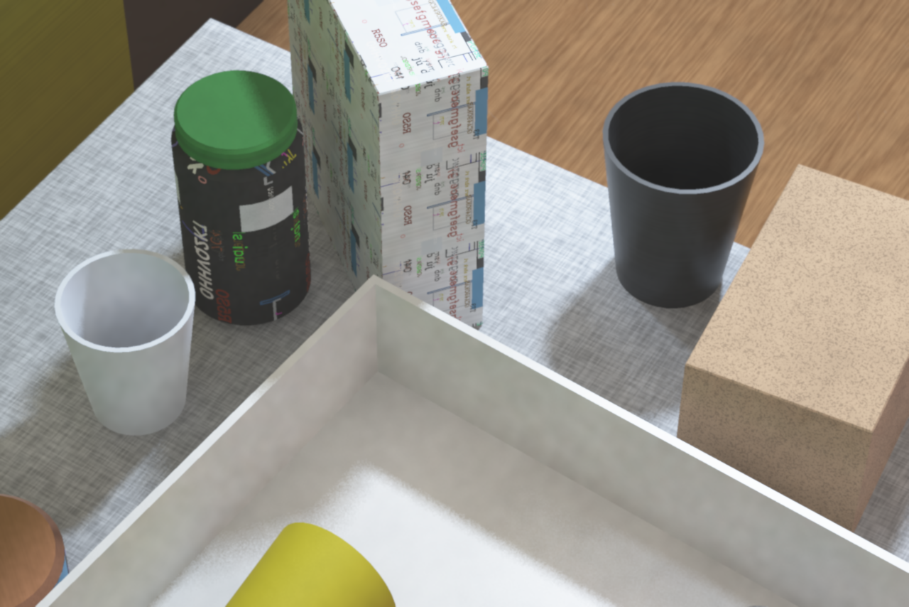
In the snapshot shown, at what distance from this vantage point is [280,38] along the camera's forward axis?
291.6 centimetres

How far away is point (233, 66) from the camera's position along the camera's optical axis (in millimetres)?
1512

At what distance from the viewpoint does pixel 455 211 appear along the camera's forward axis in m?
1.289

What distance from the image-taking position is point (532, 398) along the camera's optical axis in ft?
4.141

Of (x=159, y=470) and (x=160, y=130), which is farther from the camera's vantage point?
(x=160, y=130)

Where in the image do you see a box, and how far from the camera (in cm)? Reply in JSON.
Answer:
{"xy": [809, 350], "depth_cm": 123.2}

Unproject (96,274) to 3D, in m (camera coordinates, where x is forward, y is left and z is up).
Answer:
(1.292, 0.193, 0.016)

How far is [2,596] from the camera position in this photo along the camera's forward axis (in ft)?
3.921

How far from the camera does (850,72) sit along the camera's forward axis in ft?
9.453

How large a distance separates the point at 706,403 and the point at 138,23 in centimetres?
160.2

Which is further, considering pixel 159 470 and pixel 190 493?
pixel 159 470

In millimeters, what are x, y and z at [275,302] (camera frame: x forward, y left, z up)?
(1350, 101, 1)

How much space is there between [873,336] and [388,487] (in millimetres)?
269

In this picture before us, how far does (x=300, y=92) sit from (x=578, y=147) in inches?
56.38

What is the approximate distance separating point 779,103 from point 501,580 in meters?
1.685

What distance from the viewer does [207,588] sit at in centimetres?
123.9

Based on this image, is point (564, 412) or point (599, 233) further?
point (599, 233)

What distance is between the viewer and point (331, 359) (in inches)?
50.46
